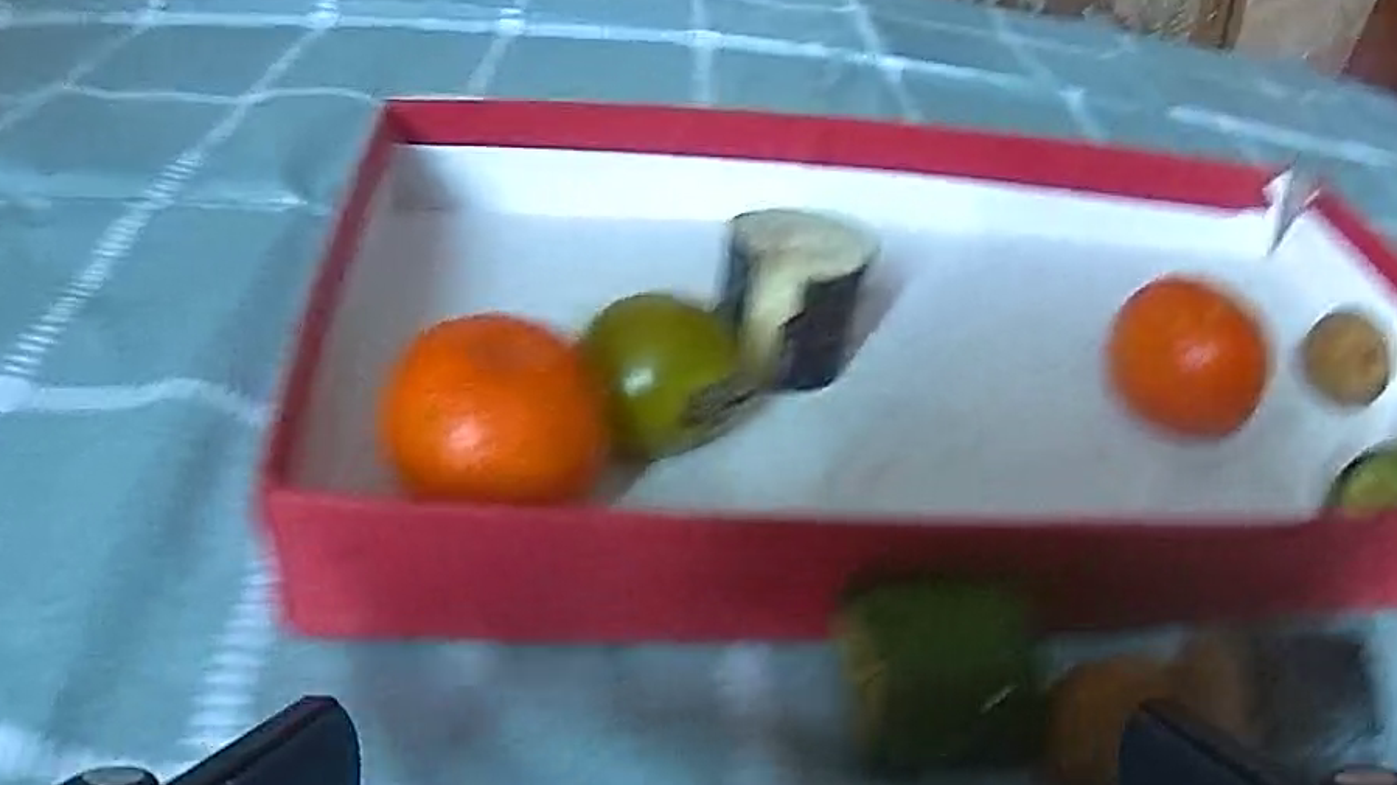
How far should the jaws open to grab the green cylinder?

It's about 3.3 cm across.

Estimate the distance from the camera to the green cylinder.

Its depth is about 17.5 cm.

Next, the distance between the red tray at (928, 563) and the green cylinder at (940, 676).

Around 2.6 cm, point to point.

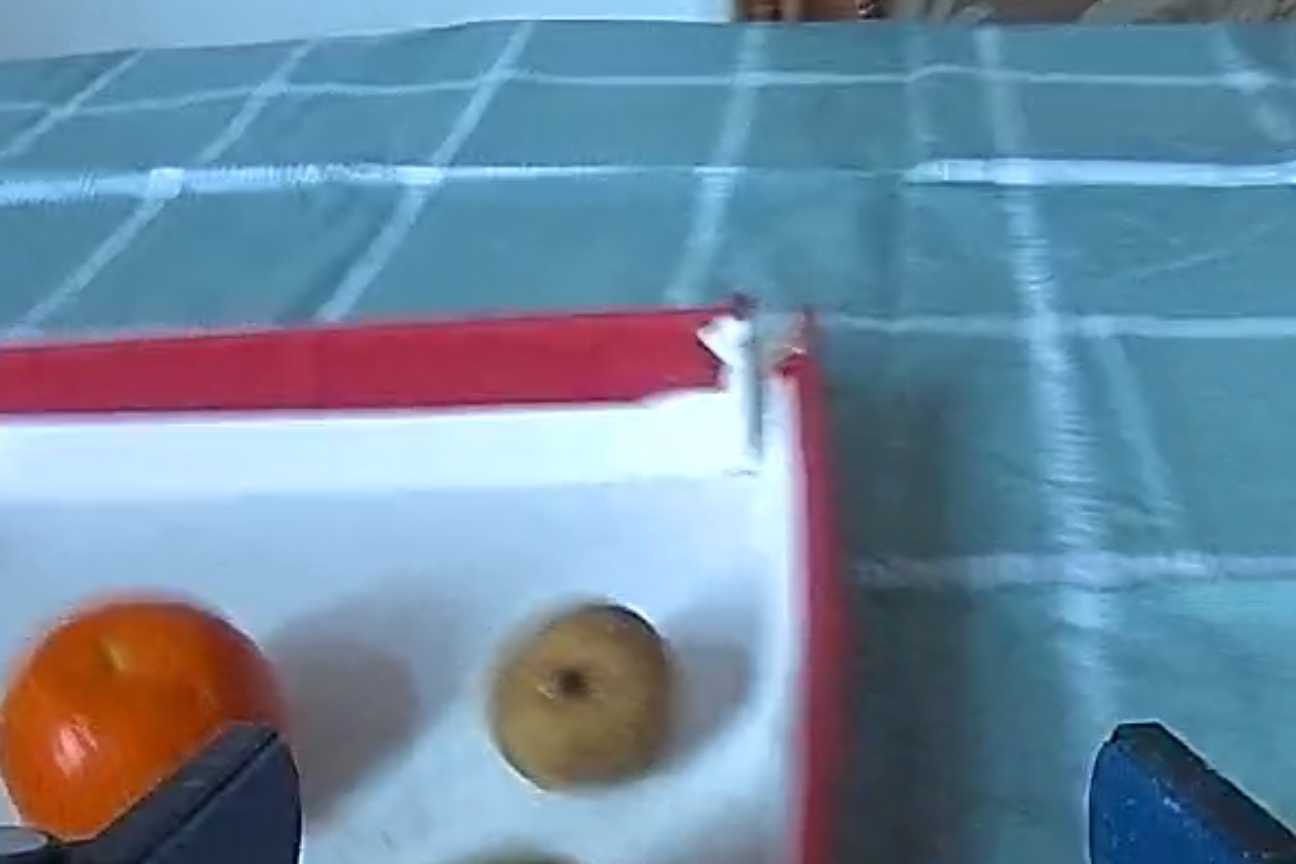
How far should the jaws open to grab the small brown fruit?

It's about 2.8 cm across.

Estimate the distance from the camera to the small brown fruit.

Its depth is about 23.3 cm.

